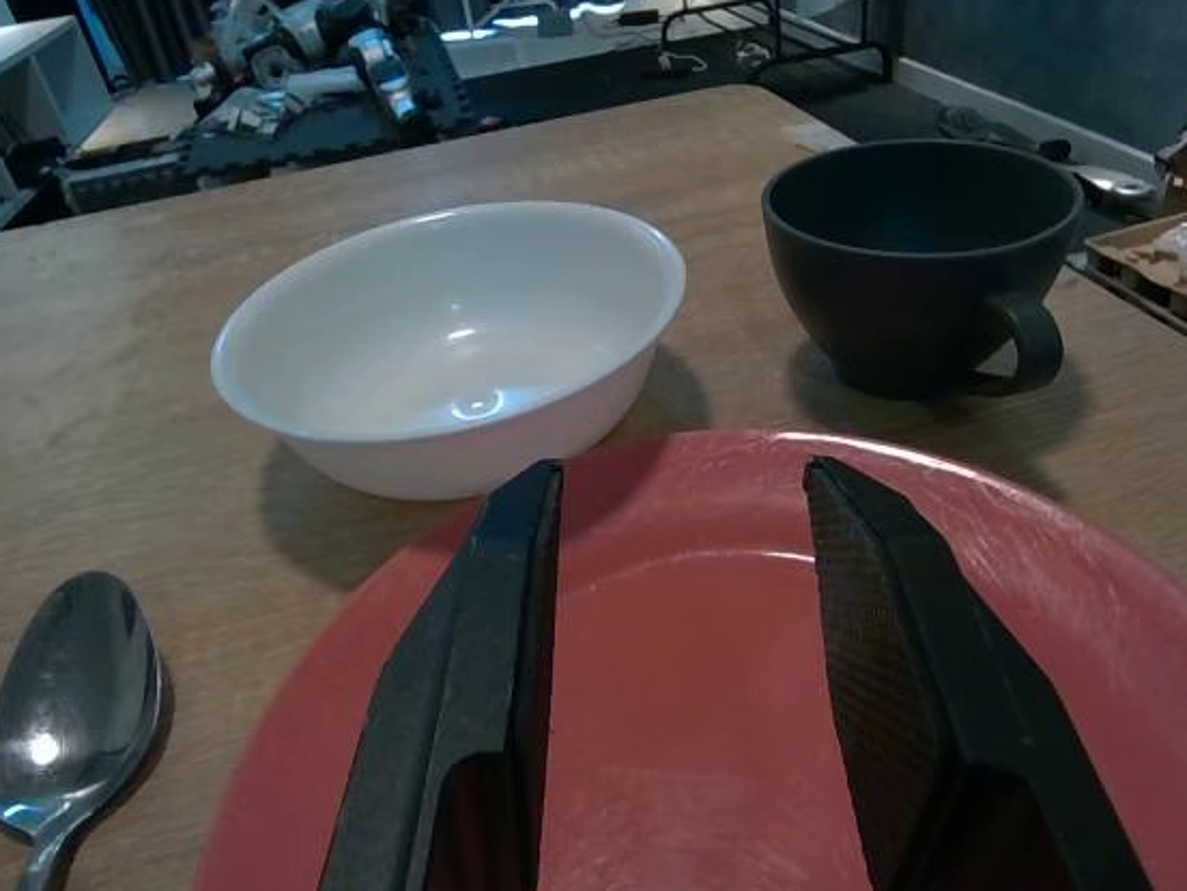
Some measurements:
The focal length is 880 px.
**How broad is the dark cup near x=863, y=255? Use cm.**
My estimate is 8.3 cm.

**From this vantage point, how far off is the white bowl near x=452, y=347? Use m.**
It's about 0.341 m away.

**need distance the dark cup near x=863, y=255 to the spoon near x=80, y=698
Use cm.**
Looks like 23.8 cm.

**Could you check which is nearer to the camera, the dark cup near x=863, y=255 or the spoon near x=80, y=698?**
The spoon, by the look of it.

